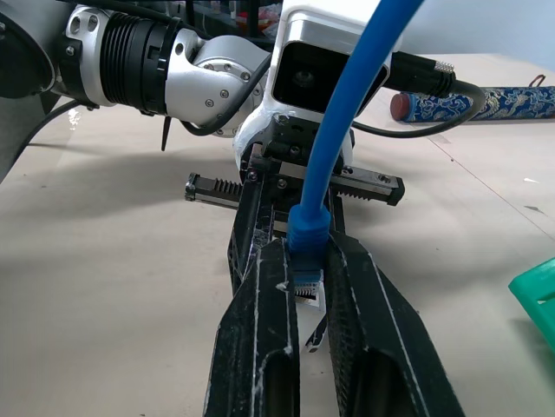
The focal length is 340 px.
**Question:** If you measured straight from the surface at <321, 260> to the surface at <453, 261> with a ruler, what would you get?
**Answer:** 16.2cm.

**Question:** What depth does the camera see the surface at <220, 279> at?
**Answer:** 19.5cm.

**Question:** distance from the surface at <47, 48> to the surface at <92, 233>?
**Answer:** 11.1cm.

